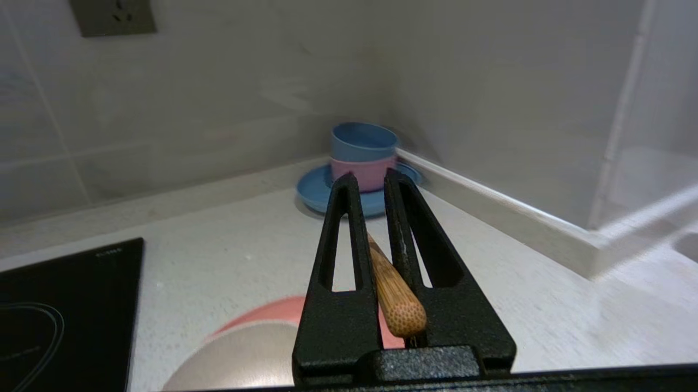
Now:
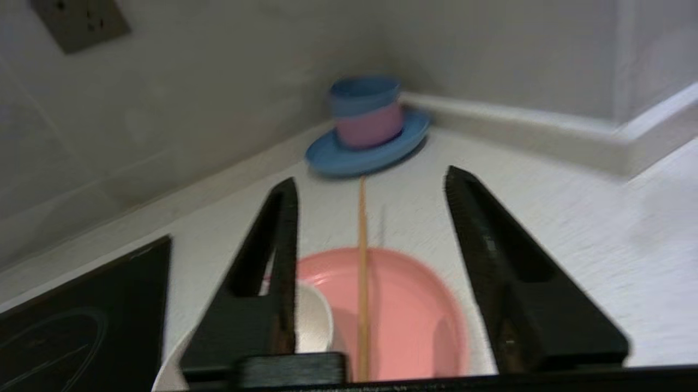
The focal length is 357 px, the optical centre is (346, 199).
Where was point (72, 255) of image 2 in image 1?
[26, 238]
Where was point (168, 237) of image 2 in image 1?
[141, 240]
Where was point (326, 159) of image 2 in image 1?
[314, 193]
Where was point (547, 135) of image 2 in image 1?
[527, 222]
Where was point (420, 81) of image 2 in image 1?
[417, 141]
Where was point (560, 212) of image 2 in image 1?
[533, 296]
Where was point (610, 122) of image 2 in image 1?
[583, 226]
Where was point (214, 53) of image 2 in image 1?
[230, 69]
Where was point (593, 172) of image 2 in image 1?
[561, 264]
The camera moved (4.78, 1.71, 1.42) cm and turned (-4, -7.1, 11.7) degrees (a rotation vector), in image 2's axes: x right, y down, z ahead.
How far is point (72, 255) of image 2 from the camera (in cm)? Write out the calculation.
In image 1: (26, 238)
Lens distortion: small
With the camera's turn undone = (26, 238) rotated by (4, 7.1, -11.7) degrees = (111, 264)
Parallax in x = 111 - 72 = 39 px
Pixels from centre = 111 - 346 = -235 px
Depth = (focal length * move right - pixels from centre * move ahead) / parallax = (357 * 4.78 - (-235) * 1.42) / 39 = (1706.46 - (-333.7)) / 39 = 2040.16 / 39 = 52.3 cm
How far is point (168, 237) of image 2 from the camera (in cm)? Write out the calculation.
In image 1: (141, 240)
Lens distortion: small
With the camera's turn undone = (141, 240) rotated by (4, 7.1, -11.7) degrees = (206, 247)
Parallax in x = 206 - 168 = 38 px
Pixels from centre = 206 - 346 = -140 px
Depth = (focal length * move right - pixels from centre * move ahead) / parallax = (357 * 4.78 - (-140) * 1.42) / 38 = (1706.46 - (-198.8)) / 38 = 1905.26 / 38 = 50.1 cm
